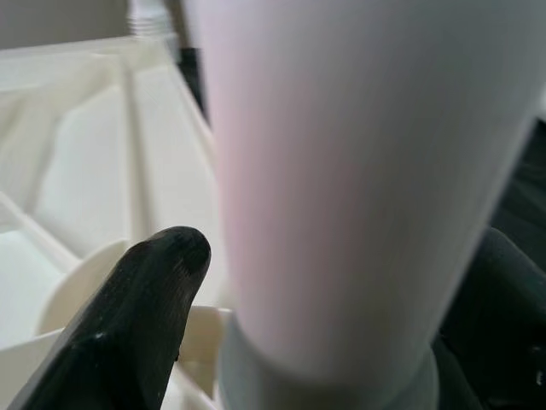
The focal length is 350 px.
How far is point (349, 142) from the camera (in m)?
0.04
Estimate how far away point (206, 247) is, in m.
0.09
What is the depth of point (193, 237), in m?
0.09
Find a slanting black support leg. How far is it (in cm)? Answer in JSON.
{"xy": [137, 296], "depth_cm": 6.1}
